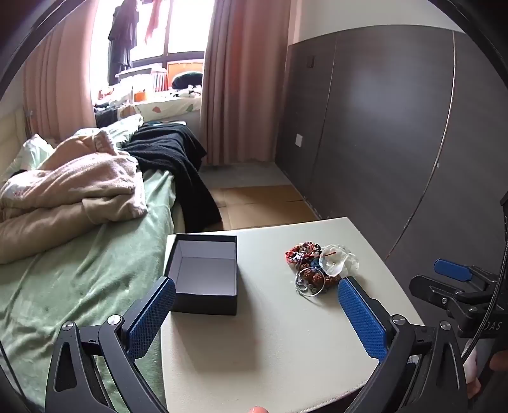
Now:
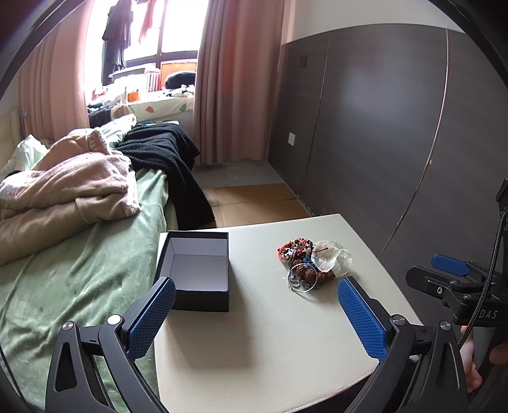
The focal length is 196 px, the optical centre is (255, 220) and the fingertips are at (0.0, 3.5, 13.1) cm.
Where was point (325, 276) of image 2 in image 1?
[333, 280]
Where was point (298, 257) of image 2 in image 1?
[306, 261]
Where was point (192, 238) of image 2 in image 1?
[200, 241]
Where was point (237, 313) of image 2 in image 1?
[244, 317]
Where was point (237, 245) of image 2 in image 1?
[245, 248]
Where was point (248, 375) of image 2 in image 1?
[254, 379]
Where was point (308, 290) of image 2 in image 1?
[315, 294]
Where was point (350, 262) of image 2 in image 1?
[358, 267]
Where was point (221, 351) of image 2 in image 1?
[228, 354]
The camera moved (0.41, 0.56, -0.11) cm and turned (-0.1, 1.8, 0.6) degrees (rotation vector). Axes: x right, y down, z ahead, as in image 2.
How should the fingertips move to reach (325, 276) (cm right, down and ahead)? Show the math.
Same point in image 1: (333, 280)
Lens distortion: small
With the camera's turn undone = (333, 280) rotated by (0.1, -1.8, -0.6) degrees = (327, 278)
Disparity in x = 327 - 325 = 2 px, too small to triangulate
Depth: about 30.4 cm
Right of the camera: about 11.7 cm
Down from the camera: about 9.3 cm
From the fingertips = (right, down, depth) - fingertips = (11.7, 9.3, 30.4) - (0.0, 3.5, 13.1) = (11.7, 5.8, 17.3) cm
Between the fingers? no
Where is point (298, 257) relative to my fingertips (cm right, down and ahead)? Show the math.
Same point in image 1: (306, 261)
Lens distortion: small
With the camera's turn undone = (306, 261) rotated by (0.1, -1.8, -0.6) degrees = (300, 260)
Disparity in y = 260 - 257 = 3 px, too small to triangulate
Depth: about 34.0 cm
Right of the camera: about 7.7 cm
Down from the camera: about 6.5 cm
From the fingertips = (right, down, depth) - fingertips = (7.7, 6.5, 34.0) - (0.0, 3.5, 13.1) = (7.7, 3.0, 20.9) cm
Between the fingers? no
